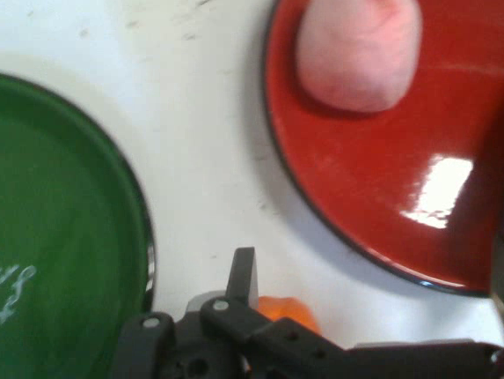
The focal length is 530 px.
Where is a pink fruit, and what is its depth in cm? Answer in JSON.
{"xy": [359, 41], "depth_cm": 26.2}
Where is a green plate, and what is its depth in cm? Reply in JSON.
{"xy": [54, 238], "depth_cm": 29.8}
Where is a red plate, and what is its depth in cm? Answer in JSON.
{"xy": [361, 184], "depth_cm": 31.1}
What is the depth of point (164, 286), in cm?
29.8
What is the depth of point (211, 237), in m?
0.30
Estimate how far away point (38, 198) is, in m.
0.30
